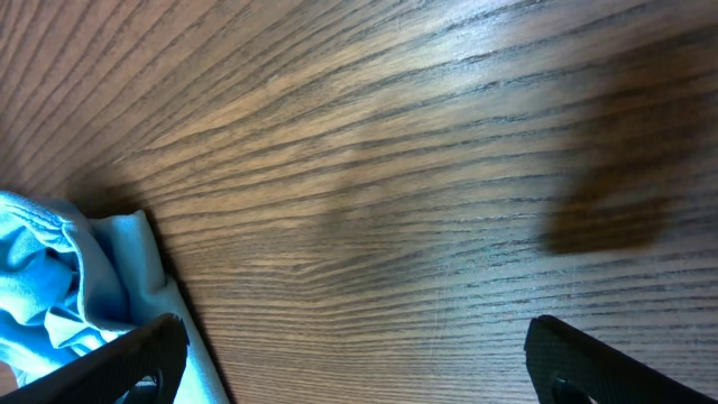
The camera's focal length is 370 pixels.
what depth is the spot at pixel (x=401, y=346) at around 15.3 centimetres
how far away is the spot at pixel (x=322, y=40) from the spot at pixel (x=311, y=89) around 1.6 centimetres
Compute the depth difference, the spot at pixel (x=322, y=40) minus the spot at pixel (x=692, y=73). around 3.5 centimetres
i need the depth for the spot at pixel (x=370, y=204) around 13.2 centimetres
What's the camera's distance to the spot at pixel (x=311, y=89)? around 12.4 centimetres
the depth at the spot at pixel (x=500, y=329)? around 12.9 centimetres
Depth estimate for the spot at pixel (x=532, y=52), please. around 9.3 centimetres
